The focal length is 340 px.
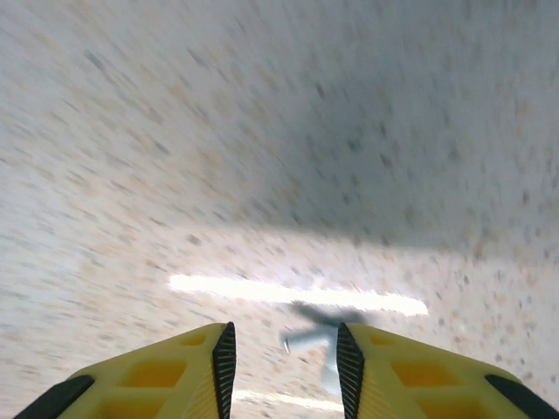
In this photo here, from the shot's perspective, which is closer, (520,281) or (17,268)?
(520,281)

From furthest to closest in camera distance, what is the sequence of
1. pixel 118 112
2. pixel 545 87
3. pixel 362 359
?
pixel 118 112, pixel 545 87, pixel 362 359

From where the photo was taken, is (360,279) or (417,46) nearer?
(417,46)

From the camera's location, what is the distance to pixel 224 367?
0.268 feet

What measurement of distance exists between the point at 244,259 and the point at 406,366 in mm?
76

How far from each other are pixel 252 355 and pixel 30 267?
0.109 metres

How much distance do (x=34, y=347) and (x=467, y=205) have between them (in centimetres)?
20.5

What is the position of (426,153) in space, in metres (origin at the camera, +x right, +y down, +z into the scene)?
(0.047, -0.019, 0.110)

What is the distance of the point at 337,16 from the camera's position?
0.342ft

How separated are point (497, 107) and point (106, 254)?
15.4 centimetres

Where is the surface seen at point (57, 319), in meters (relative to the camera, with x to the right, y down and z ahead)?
(-0.106, 0.051, 0.160)

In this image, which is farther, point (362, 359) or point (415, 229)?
point (415, 229)

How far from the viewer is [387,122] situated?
0.361ft

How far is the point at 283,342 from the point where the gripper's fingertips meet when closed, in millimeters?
51

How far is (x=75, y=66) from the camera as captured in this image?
0.124 meters

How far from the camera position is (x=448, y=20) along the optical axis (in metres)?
0.099

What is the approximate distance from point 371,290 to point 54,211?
134 millimetres

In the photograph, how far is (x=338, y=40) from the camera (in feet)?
0.348

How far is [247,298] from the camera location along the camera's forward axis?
13.8cm

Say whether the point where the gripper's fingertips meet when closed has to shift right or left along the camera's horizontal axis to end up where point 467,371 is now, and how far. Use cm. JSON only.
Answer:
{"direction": "right", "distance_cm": 3.3}

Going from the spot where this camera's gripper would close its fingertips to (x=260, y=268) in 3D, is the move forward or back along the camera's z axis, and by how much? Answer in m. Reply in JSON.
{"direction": "forward", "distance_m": 0.040}

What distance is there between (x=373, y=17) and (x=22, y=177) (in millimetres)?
149

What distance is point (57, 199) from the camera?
0.142 metres

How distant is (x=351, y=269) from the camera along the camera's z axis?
0.126 meters

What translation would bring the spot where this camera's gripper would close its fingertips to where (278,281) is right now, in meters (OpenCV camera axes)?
(-0.002, -0.008, 0.040)

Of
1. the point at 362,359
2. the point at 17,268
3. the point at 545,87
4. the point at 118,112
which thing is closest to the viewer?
the point at 362,359

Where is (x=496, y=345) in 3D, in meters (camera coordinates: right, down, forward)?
(0.079, 0.048, 0.124)
